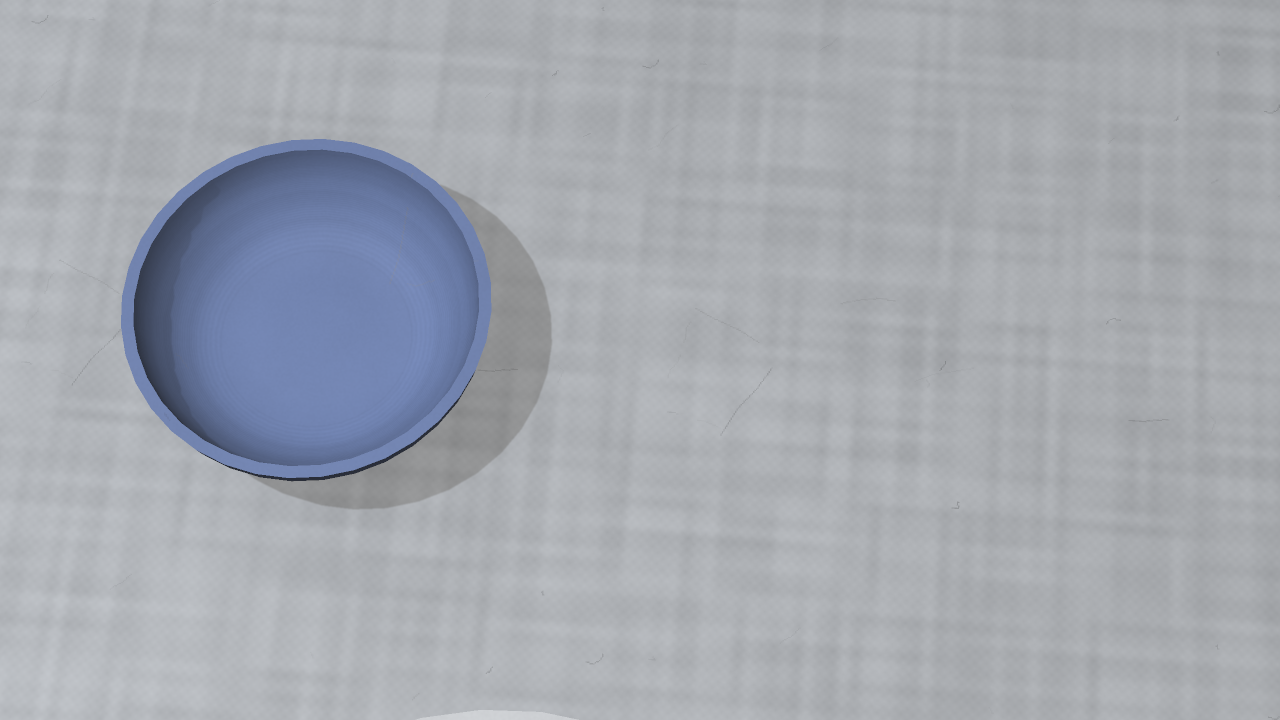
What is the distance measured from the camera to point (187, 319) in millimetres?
656

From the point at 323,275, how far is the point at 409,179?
0.113 feet

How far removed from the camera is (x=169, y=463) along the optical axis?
651mm

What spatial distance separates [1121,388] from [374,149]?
0.637 feet

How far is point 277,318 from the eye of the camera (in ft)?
2.17

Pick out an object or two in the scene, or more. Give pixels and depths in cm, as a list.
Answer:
- bowl (306, 309): 66.2 cm

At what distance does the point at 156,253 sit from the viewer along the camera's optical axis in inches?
25.56

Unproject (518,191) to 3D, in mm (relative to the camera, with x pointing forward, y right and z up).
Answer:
(679, -31, 43)

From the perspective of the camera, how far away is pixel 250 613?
25.03 inches

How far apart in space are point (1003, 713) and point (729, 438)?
9.4 centimetres

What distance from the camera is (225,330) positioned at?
2.164ft

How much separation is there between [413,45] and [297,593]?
0.15 meters

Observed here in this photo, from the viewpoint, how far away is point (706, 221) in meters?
0.68

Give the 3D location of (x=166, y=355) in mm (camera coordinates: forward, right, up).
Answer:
(648, -116, 1)

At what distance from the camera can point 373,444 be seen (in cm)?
64.1
